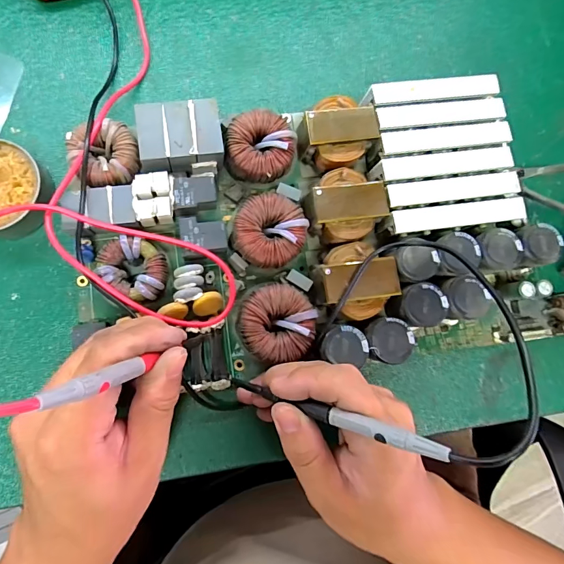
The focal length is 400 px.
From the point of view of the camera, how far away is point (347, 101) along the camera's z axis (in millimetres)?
284

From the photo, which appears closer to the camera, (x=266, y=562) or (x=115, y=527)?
(x=115, y=527)

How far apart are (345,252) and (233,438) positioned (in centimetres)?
15.2

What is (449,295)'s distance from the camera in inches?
11.06

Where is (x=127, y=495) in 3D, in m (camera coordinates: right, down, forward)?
(-0.077, 0.104, 0.195)

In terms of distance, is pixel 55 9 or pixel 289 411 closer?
pixel 289 411

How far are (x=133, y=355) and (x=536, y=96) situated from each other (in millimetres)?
374

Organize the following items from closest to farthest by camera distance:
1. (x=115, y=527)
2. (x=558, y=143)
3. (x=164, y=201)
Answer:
(x=115, y=527)
(x=164, y=201)
(x=558, y=143)

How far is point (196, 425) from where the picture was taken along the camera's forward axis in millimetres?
278

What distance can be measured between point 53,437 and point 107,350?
0.136 feet

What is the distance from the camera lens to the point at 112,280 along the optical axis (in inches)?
9.69

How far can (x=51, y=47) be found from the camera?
11.05 inches

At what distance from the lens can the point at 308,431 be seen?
22.2 centimetres

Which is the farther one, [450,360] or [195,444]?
[450,360]

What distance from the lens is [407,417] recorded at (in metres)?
0.23

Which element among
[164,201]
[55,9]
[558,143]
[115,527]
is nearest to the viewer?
[115,527]

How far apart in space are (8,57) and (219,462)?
34.2cm

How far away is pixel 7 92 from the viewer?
0.27m

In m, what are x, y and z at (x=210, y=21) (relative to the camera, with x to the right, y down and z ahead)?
(-0.059, -0.214, 0.305)

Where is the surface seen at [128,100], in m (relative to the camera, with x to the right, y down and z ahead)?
(-0.121, -0.142, 0.288)

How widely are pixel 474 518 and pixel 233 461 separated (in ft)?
0.51

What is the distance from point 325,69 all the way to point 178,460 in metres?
0.32

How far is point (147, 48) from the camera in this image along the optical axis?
0.29 meters
